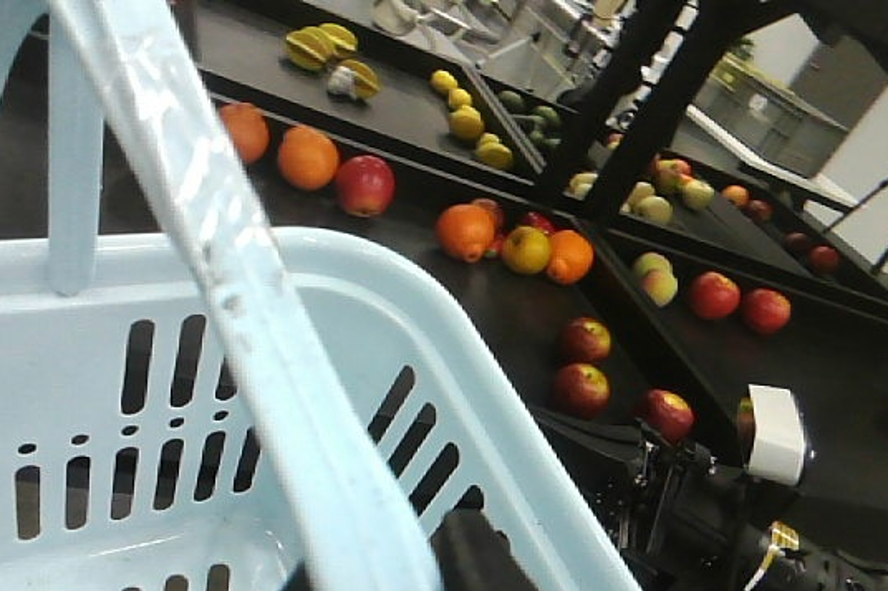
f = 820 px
Query: x, y, z in centimetres of the handle relative to the camera (x right, y down, z forward)?
Result: (-0.3, 2.1, 8.8)
Query: How is the red apple positioned relative to the camera? Give its x, y, z in centimetres, where the axes are x right, y down, z forward.
Result: (70.7, -11.1, 159.3)
